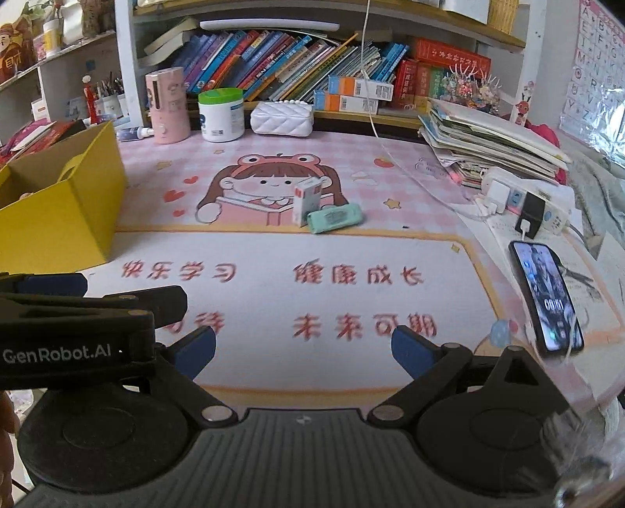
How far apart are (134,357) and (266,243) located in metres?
0.271

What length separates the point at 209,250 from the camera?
325mm

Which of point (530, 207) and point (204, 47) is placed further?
point (204, 47)

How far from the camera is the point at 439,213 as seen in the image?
0.400 metres

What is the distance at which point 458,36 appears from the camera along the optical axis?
0.598 meters

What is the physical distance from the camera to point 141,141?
0.582 meters

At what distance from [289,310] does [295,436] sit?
0.222 meters

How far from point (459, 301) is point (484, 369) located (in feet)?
0.778

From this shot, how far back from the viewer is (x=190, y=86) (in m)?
0.616

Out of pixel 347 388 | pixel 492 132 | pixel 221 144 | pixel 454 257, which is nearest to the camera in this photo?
pixel 347 388

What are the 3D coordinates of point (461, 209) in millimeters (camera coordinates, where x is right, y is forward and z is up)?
(254, 411, 80)

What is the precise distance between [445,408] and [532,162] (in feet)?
1.855

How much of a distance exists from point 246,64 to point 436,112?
0.454 metres

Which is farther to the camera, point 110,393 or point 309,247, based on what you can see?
point 309,247

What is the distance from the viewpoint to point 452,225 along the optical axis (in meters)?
0.381

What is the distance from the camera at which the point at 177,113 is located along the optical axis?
1.732ft

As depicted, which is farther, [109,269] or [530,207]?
[530,207]

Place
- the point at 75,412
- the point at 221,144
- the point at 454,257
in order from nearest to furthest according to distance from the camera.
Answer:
the point at 75,412 → the point at 454,257 → the point at 221,144

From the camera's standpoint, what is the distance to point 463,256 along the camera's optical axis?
335 mm

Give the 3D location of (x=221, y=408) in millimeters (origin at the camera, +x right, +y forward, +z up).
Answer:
(-18, 58, -34)

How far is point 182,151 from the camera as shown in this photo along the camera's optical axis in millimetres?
526

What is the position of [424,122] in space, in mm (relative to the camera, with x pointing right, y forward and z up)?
(252, 517, 282)

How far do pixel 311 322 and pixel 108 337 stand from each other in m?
0.209
